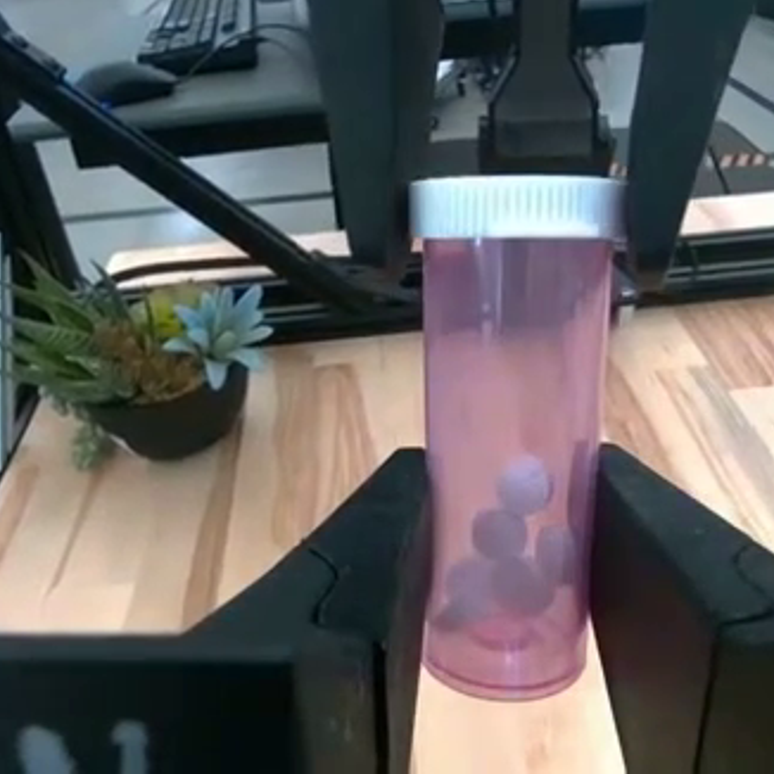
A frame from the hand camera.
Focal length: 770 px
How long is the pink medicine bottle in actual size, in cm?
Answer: 6.3
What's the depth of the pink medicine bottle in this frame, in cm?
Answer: 9.2
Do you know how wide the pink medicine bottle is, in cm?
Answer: 2.1
